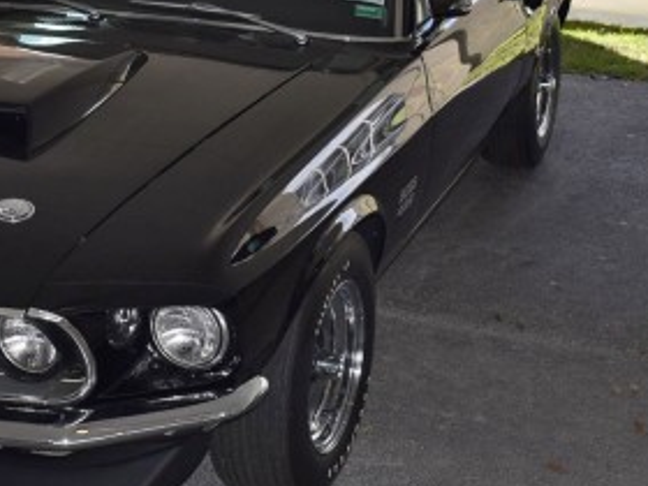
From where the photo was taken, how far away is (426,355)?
17.8ft

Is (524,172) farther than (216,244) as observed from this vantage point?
Yes

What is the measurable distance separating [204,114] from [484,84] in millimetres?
1730

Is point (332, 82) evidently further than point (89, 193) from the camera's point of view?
Yes

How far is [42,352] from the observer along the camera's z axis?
147 inches

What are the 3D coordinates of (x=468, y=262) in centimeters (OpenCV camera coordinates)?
(55, 7, 626)

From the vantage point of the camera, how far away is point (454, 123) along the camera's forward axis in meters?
5.56

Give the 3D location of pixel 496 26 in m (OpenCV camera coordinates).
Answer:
(0.64, -0.81, 6.05)

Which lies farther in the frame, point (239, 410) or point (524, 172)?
point (524, 172)

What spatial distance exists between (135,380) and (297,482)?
70 cm

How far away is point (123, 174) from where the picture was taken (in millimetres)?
4087

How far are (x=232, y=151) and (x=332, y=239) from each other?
35 centimetres

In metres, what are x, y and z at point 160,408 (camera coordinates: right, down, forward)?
(-0.38, 0.38, 3.72)

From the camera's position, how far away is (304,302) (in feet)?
13.4

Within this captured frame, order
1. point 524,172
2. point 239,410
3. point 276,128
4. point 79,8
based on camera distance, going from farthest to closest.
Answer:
point 524,172 → point 79,8 → point 276,128 → point 239,410

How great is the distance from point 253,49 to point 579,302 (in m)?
1.67

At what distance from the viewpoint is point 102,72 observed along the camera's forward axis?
15.4 ft

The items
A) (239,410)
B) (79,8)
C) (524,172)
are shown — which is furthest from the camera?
(524,172)

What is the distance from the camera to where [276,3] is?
5213 millimetres

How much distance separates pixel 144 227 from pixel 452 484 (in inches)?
51.4

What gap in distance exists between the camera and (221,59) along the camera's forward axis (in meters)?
4.95

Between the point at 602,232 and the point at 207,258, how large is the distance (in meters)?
3.24

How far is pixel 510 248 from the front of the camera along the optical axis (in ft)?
21.1
